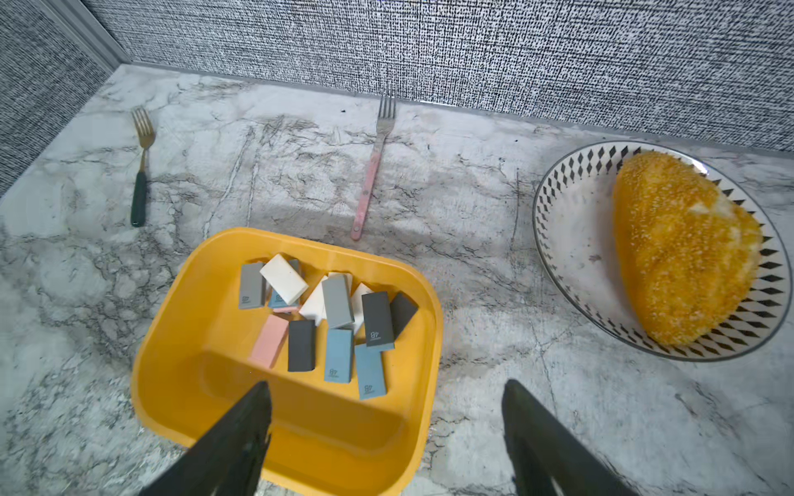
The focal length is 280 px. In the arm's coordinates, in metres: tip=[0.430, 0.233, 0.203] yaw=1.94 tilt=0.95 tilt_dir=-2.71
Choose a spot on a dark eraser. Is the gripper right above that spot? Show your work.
Dark eraser: at (377, 320)
Where the gripper would land: (407, 398)
Error right in the image ≈ -0.025 m
Error up in the image ≈ 0.061 m
Image right, in the arm's axes = (cos(yaw), sin(yaw)) = (cos(1.94), sin(1.94)) = (-0.361, 0.933)
Image up, in the arm's axes = (-sin(yaw), cos(yaw)) = (-0.933, -0.361)
Move = error right * image right + error up * image up = -0.025 * (-0.361, 0.933) + 0.061 * (-0.933, -0.361) = (-0.048, -0.045) m
New position = tip + move = (0.430, 0.233) + (-0.048, -0.045) = (0.382, 0.188) m
Length of the move = sqrt((-0.048)^2 + (-0.045)^2) = 0.066 m
Lined up (within 0.02 m)? 0.066 >= 0.02, so no
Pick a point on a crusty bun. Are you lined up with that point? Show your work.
Crusty bun: at (683, 249)
Where the gripper would land: (407, 398)
Error right in the image ≈ 0.222 m
Error up in the image ≈ 0.099 m
Image right, in the arm's axes = (cos(yaw), sin(yaw)) = (cos(1.94), sin(1.94)) = (-0.361, 0.933)
Image up, in the arm's axes = (-sin(yaw), cos(yaw)) = (-0.933, -0.361)
Move = error right * image right + error up * image up = 0.222 * (-0.361, 0.933) + 0.099 * (-0.933, -0.361) = (-0.173, 0.171) m
New position = tip + move = (0.430, 0.233) + (-0.173, 0.171) = (0.257, 0.404) m
Length of the move = sqrt((-0.173)^2 + 0.171^2) = 0.243 m
Lined up (within 0.02 m)? 0.243 >= 0.02, so no
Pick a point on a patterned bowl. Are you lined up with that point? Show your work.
Patterned bowl: at (571, 240)
Where the gripper would land: (407, 398)
Error right in the image ≈ 0.181 m
Error up in the image ≈ 0.142 m
Image right, in the arm's axes = (cos(yaw), sin(yaw)) = (cos(1.94), sin(1.94)) = (-0.361, 0.933)
Image up, in the arm's axes = (-sin(yaw), cos(yaw)) = (-0.933, -0.361)
Move = error right * image right + error up * image up = 0.181 * (-0.361, 0.933) + 0.142 * (-0.933, -0.361) = (-0.198, 0.118) m
New position = tip + move = (0.430, 0.233) + (-0.198, 0.118) = (0.232, 0.351) m
Length of the move = sqrt((-0.198)^2 + 0.118^2) = 0.230 m
Lined up (within 0.02 m)? 0.230 >= 0.02, so no
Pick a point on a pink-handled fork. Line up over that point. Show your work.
Pink-handled fork: at (370, 185)
Where the gripper would land: (407, 398)
Error right in the image ≈ -0.041 m
Error up in the image ≈ 0.225 m
Image right, in the arm's axes = (cos(yaw), sin(yaw)) = (cos(1.94), sin(1.94)) = (-0.361, 0.933)
Image up, in the arm's axes = (-sin(yaw), cos(yaw)) = (-0.933, -0.361)
Move = error right * image right + error up * image up = -0.041 * (-0.361, 0.933) + 0.225 * (-0.933, -0.361) = (-0.195, -0.119) m
New position = tip + move = (0.430, 0.233) + (-0.195, -0.119) = (0.235, 0.114) m
Length of the move = sqrt((-0.195)^2 + (-0.119)^2) = 0.228 m
Already lined up (within 0.02 m)? 0.228 >= 0.02, so no
